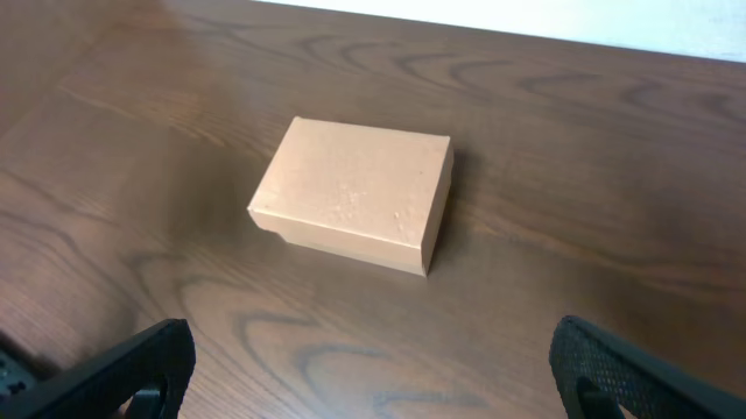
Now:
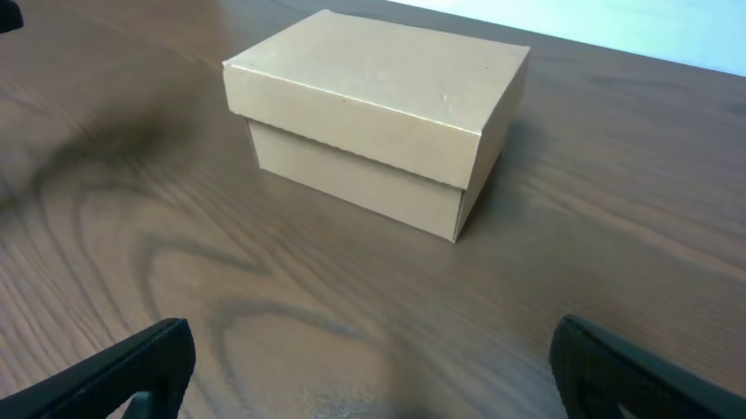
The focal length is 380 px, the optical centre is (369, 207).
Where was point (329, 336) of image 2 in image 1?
[364, 358]
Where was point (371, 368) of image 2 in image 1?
[391, 372]
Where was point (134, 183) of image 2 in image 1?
[208, 273]
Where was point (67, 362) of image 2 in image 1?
[231, 404]
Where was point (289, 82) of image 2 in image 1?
[296, 220]
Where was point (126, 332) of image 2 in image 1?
[253, 381]
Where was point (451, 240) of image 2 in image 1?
[424, 275]
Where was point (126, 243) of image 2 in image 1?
[225, 322]
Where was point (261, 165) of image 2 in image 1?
[286, 240]
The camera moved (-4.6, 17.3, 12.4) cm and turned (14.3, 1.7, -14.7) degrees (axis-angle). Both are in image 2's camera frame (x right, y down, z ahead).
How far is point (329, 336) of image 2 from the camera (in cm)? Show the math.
Same point in image 1: (364, 358)
Lens distortion: small
Without the rotation = (364, 358) rotated by (-14.3, -1.7, 14.7) degrees = (294, 473)
Shift in y = 473 − 336 = 137 px
Pixels from centre = 473 − 207 = 266 px
Depth = (focal length × move down − pixels from centre × move ahead) ÷ shift = (380 × 17.3 − 266 × 12.4) ÷ 137 = (6574 − 3298.4) ÷ 137 = 3275.6 ÷ 137 = 23.9 cm
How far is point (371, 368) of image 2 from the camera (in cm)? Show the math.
Same point in image 1: (391, 372)
Lens distortion: small
Without the rotation = (391, 372) rotated by (-14.3, -1.7, 14.7) degrees = (319, 499)
Shift in y = 499 − 368 = 131 px
Pixels from centre = 499 − 207 = 292 px
Depth = (focal length × move down − pixels from centre × move ahead) ÷ shift = (380 × 17.3 − 292 × 12.4) ÷ 131 = (6574 − 3620.8) ÷ 131 = 2953.2 ÷ 131 = 22.5 cm
